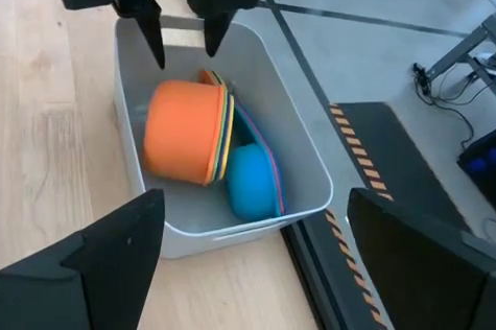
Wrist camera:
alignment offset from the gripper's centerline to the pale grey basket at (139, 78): Left by 90 mm / up by 0 mm.
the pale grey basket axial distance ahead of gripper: 231 mm.
